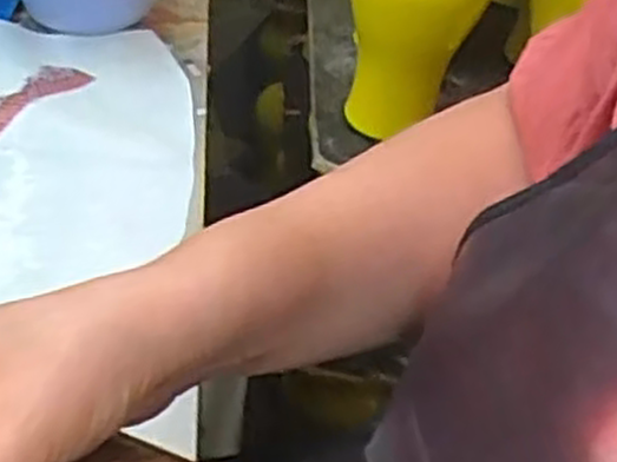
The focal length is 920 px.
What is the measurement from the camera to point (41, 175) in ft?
1.827

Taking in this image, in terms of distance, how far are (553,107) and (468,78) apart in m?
0.553

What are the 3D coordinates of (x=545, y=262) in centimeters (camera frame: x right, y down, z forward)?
(6.2, 0.8, 27.1)

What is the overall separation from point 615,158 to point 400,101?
45.8 cm

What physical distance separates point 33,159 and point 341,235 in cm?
28.4

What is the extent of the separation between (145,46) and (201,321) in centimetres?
44.4

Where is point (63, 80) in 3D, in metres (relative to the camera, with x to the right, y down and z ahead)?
(-0.180, -0.110, 0.650)

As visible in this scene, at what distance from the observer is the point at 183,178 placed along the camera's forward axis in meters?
0.582

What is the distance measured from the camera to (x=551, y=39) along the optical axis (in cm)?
39.7

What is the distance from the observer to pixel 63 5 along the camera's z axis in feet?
2.210

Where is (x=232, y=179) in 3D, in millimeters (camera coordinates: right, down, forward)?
(-108, -70, 1259)

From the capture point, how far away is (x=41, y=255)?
1.671ft

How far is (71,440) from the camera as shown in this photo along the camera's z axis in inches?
10.96

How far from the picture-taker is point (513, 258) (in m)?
0.287

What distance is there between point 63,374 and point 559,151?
196 mm

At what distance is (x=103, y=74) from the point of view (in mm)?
666

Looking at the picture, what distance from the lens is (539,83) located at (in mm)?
396

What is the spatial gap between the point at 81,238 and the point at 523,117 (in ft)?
0.847
